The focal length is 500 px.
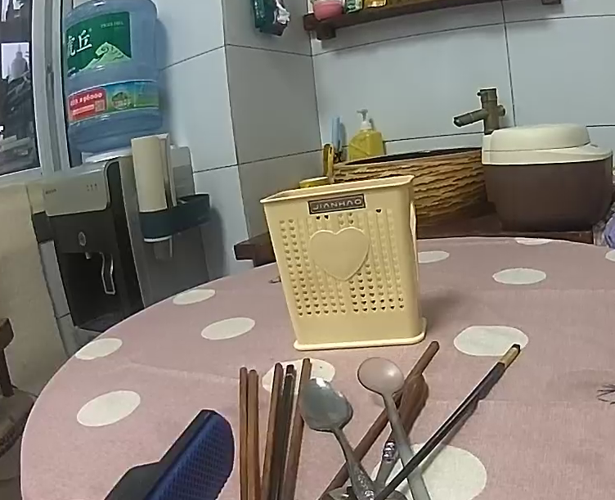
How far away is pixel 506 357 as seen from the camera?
387 mm

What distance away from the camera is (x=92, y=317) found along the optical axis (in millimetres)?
1264

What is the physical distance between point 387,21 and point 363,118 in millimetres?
295

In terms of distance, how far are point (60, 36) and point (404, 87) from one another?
3.419 ft

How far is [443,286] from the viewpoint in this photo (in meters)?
0.62

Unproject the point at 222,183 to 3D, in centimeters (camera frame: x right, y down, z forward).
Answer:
(-21.8, -16.5, 125.3)

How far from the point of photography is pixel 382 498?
249mm

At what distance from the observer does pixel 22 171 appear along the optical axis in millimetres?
1237

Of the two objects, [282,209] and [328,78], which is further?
[328,78]

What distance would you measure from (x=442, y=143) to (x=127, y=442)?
3.872 ft

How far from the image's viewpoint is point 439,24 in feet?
4.11

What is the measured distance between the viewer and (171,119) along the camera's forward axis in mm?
1298

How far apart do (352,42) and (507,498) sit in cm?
138.5

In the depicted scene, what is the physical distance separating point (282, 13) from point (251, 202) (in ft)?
1.65

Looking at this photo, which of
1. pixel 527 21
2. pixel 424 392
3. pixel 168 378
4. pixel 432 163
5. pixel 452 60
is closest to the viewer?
pixel 424 392

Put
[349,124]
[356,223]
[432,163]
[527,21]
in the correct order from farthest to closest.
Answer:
1. [349,124]
2. [527,21]
3. [432,163]
4. [356,223]

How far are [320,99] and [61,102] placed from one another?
0.79 meters

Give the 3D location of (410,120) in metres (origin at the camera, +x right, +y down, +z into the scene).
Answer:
(0.279, -0.367, 1.367)

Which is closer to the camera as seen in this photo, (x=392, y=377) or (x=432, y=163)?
(x=392, y=377)

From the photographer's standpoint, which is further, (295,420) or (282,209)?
(282,209)

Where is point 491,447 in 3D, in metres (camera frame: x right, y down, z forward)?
(0.112, 0.126, 0.284)

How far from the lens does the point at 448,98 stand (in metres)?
1.29

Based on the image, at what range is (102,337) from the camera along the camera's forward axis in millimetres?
662
